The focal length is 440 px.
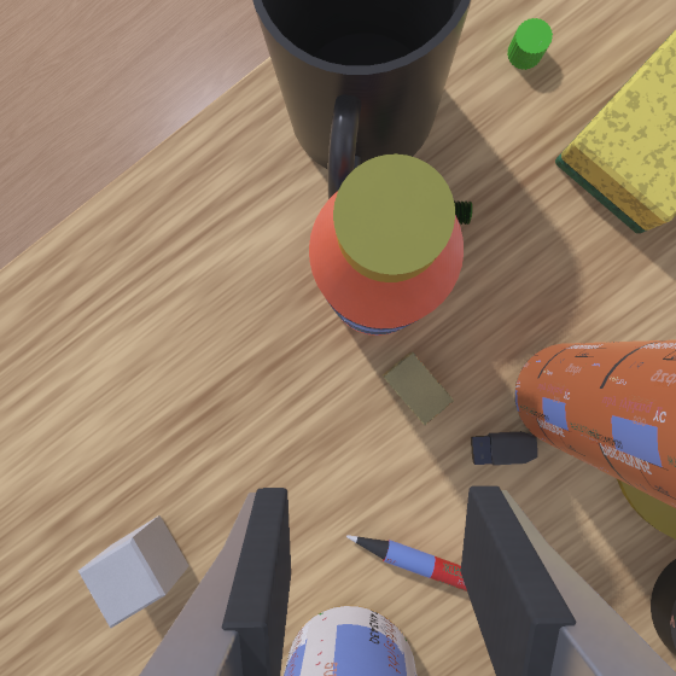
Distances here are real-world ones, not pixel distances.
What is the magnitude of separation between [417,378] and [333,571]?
112 millimetres

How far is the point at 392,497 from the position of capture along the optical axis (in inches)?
9.22

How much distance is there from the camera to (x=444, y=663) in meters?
0.231

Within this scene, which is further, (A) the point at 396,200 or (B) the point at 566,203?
(B) the point at 566,203

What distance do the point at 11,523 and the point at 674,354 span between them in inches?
12.46

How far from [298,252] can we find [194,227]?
5.9 cm

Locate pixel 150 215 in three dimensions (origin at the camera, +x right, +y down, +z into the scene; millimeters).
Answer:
(-104, -68, 246)

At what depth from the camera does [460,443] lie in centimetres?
23.3

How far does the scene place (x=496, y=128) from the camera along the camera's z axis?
0.236m

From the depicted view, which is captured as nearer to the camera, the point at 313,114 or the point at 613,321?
the point at 313,114

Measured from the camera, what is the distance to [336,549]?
235 millimetres

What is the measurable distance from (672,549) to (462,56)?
27.9 centimetres

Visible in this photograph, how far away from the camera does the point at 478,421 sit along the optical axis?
0.233m

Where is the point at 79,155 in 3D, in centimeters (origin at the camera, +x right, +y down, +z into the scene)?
(-72.1, -50.9, 123.7)

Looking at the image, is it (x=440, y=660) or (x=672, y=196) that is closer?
(x=672, y=196)

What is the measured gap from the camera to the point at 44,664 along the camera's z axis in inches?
9.54

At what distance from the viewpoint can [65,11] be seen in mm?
1251
